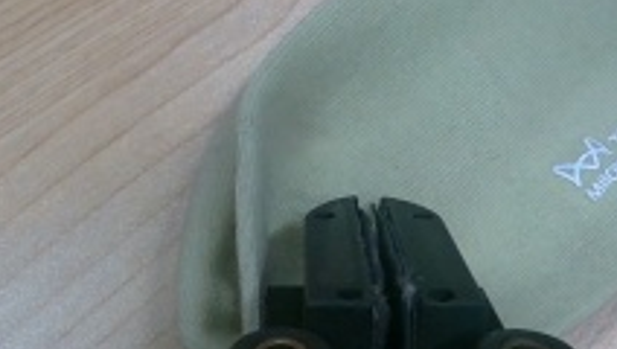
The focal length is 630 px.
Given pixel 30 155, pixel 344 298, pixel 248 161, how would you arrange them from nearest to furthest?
pixel 344 298 → pixel 248 161 → pixel 30 155

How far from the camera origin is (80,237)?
0.114 meters

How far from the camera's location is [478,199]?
0.103 meters

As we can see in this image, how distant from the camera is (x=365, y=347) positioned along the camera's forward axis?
0.074 m

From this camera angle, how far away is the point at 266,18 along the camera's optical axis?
0.455ft

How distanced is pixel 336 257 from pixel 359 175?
0.077 feet

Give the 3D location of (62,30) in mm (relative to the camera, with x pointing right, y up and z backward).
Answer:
(-51, 30, -134)

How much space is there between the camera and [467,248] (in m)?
0.099

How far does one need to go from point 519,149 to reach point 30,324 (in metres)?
0.089

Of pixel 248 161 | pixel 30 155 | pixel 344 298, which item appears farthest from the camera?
pixel 30 155

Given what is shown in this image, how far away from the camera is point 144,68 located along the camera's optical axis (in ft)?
0.430

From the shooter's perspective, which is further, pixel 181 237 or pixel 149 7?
pixel 149 7

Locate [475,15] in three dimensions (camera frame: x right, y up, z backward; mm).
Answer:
(31, 30, -122)

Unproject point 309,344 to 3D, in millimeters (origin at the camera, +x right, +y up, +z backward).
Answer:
(0, -19, -70)

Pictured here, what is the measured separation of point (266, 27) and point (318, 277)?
0.074 metres

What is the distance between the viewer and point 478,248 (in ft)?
0.324

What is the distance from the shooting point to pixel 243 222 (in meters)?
0.095

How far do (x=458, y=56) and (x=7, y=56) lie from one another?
89 mm

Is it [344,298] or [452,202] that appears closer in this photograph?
[344,298]

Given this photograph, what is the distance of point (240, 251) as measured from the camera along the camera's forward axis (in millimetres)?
94

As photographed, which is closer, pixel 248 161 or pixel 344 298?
pixel 344 298

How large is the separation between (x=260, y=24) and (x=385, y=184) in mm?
53

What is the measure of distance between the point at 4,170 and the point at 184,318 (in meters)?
0.046
